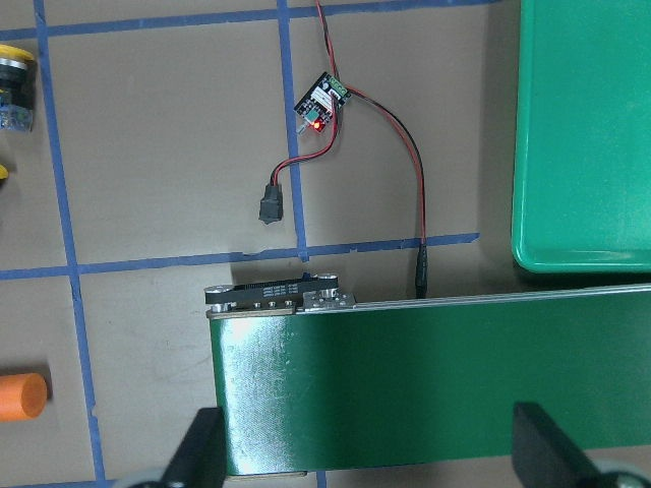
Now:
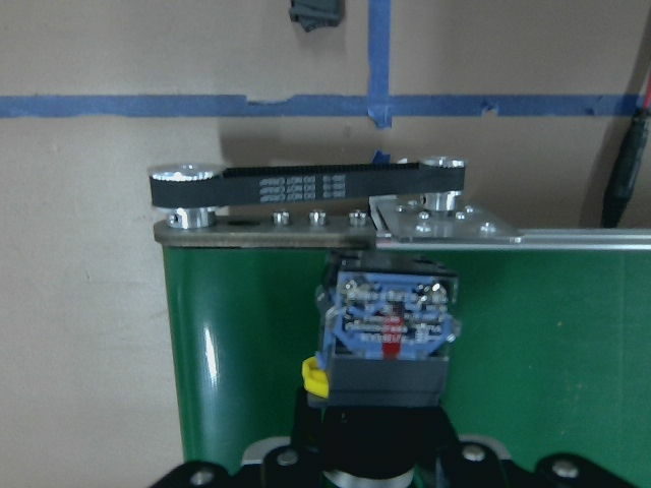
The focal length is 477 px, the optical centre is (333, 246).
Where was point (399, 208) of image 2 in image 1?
[313, 297]
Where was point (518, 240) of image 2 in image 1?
[353, 307]
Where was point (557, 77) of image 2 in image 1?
[381, 233]
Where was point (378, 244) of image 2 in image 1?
[297, 312]
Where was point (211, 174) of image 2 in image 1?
[228, 288]
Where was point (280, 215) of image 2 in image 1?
[256, 303]
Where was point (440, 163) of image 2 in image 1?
[326, 277]
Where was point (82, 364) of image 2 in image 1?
[161, 393]
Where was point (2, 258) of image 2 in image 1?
[125, 337]
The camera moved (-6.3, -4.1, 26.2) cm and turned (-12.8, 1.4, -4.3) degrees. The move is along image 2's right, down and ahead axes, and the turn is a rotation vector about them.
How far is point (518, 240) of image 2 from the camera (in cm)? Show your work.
In image 1: (353, 307)
Lens distortion: small
Without the rotation = (353, 307) rotated by (12.8, -1.4, 4.3) degrees = (341, 201)
Disparity in x = 341 - 518 = -177 px
Pixels from centre = 341 - 333 = 8 px
Depth = (focal length × move right - pixels from centre × move ahead) / disparity = (477 × (-6.3) - 8 × 26.2) / (-177) = (-3005.1 - 209.6) / (-177) = -3214.7 / (-177) = 18.2 cm
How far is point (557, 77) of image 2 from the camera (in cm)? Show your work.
In image 1: (381, 233)
Lens distortion: small
Without the rotation = (381, 233) rotated by (12.8, -1.4, 4.3) degrees = (375, 127)
Disparity in x = 375 - 557 = -182 px
Pixels from centre = 375 - 333 = 42 px
Depth = (focal length × move right - pixels from centre × move ahead) / disparity = (477 × (-6.3) - 42 × 26.2) / (-182) = (-3005.1 - 1100.4) / (-182) = -4105.5 / (-182) = 22.6 cm
